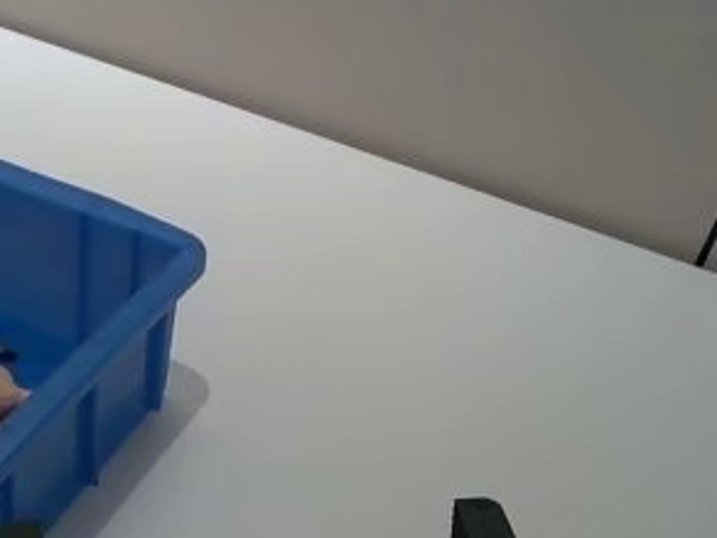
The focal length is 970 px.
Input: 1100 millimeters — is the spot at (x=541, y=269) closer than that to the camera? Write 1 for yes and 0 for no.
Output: 1
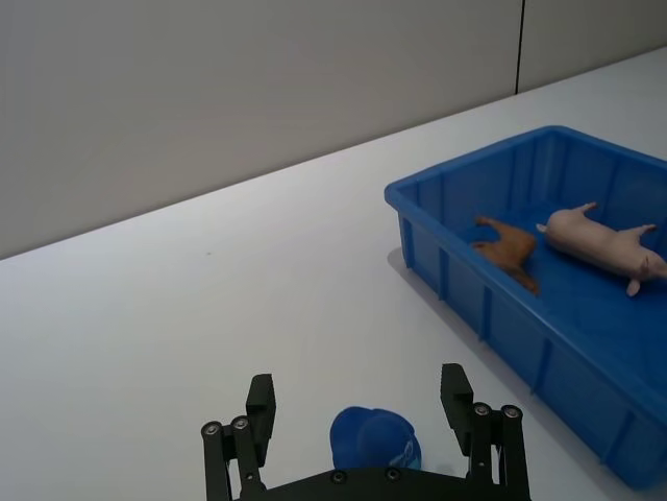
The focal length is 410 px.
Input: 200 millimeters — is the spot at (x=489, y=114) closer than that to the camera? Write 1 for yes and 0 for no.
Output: 0
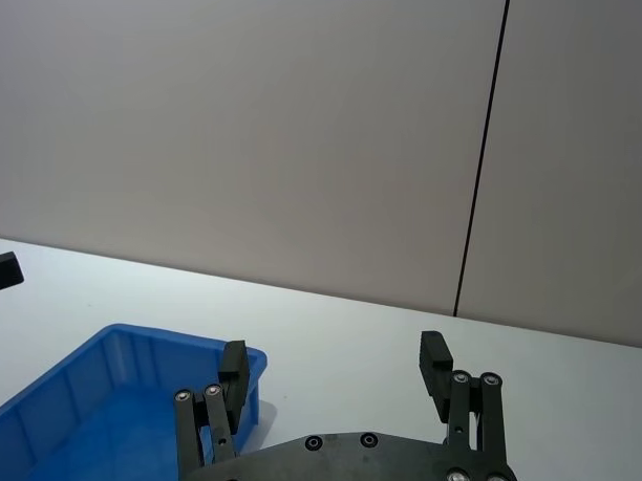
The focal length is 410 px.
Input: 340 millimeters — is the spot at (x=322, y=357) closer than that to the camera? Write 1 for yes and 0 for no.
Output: 0
